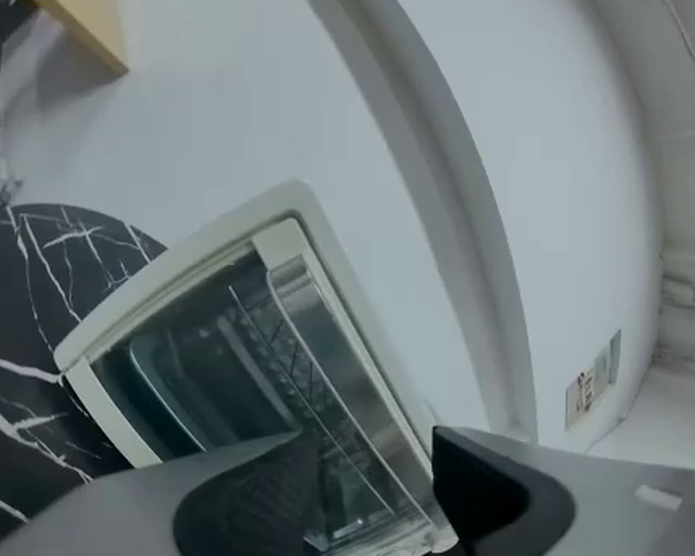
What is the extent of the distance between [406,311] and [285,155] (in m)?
0.560

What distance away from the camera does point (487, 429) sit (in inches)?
34.19

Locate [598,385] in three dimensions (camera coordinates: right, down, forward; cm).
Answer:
(143.7, 58.0, 88.0)

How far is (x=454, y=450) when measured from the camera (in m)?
0.065

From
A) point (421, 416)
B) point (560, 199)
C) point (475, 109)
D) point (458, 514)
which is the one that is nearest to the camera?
point (458, 514)

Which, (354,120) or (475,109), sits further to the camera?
(354,120)

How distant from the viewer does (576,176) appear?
63.2 centimetres

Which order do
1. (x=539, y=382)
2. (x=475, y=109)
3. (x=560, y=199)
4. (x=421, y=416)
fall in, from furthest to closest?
1. (x=539, y=382)
2. (x=560, y=199)
3. (x=475, y=109)
4. (x=421, y=416)

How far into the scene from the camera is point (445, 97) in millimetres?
559

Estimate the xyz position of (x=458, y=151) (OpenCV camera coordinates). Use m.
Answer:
(0.304, -0.373, 0.626)

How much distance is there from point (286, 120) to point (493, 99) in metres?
0.571

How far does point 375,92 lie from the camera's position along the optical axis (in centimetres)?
64.5

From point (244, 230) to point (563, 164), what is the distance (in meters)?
0.981

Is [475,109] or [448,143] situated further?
[448,143]

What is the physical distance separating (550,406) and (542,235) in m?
0.750

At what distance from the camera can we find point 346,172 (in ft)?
2.158

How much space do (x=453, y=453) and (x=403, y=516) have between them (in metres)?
0.238

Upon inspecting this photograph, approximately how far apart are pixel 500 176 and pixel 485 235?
18.3cm

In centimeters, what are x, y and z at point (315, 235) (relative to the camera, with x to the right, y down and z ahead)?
(-1.9, -2.6, 15.0)

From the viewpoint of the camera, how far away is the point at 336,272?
15.3cm

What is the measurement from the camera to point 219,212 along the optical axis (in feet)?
2.006

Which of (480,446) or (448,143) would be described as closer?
(480,446)

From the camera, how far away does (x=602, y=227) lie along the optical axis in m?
0.688
